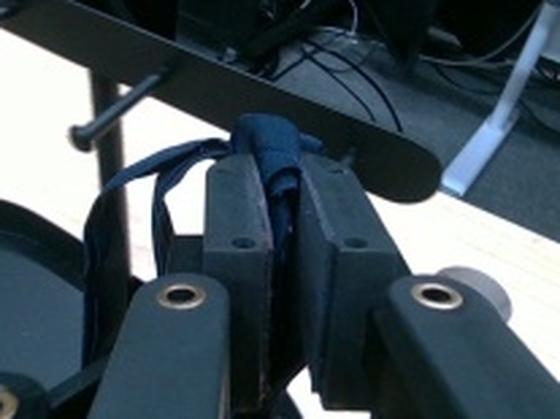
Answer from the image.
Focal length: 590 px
> Using depth, how far is point column 509, row 314 from the dark blue fabric strap @ column 269, row 141, in mm? A rough figure will do. Number only.
299
> what is distance between point column 515, row 244 and the crossbar @ column 101, row 28
[mm] A rough figure will do. Number only.
329
> how far away is the crossbar @ column 101, row 28 from the camera in this shot
[mm] A rough figure will do. Number only.
188
> I'd like the distance from the camera to point column 166, row 98. [mm] A rough figure will do. Number only.
192
